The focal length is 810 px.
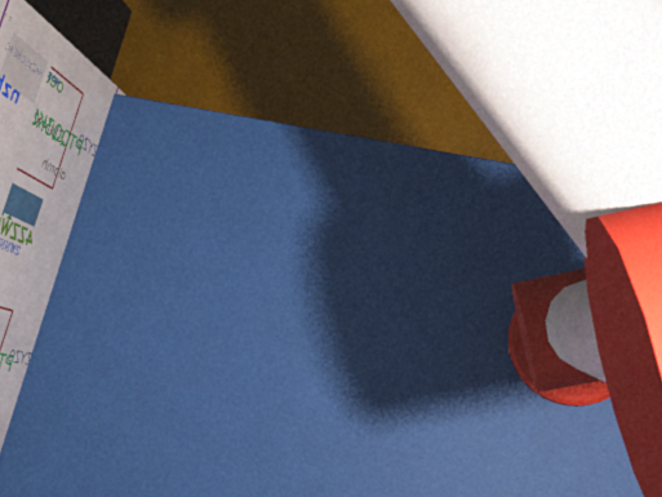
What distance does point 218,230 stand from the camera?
100.2 centimetres

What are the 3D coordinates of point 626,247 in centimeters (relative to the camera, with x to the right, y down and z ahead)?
(8.2, 0.0, 22.6)

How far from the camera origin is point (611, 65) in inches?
10.73

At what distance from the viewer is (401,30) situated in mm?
1707

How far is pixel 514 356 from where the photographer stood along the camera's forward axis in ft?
2.84

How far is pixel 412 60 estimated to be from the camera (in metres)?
1.69

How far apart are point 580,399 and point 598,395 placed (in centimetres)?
1.8

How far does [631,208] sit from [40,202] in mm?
840

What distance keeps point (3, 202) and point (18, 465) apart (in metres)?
0.33

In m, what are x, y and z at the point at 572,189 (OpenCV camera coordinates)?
(0.082, -0.020, 0.278)

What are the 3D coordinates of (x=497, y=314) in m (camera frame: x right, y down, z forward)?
(0.186, 0.074, 0.911)

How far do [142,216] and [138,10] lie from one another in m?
0.98

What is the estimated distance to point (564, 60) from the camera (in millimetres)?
282

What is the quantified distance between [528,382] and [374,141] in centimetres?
33.8

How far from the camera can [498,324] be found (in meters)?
0.91

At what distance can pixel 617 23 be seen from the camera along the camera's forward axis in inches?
10.99

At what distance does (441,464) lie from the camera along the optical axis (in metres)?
0.89
